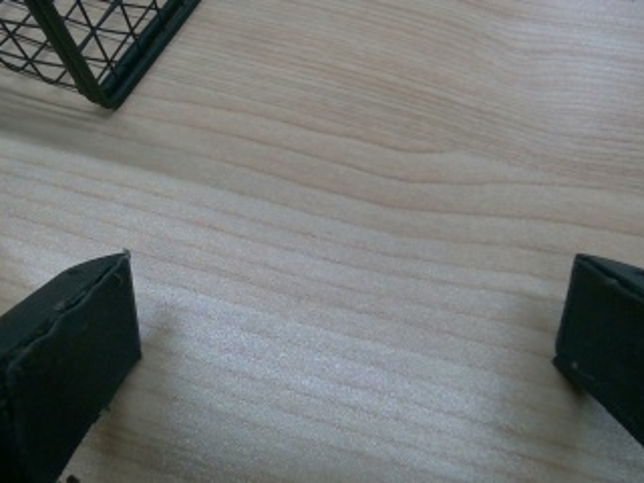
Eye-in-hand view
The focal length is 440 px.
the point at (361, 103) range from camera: 12.9 centimeters
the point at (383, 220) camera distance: 11.2 centimeters
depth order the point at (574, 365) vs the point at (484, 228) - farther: the point at (484, 228)
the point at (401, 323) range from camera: 10.0 centimeters
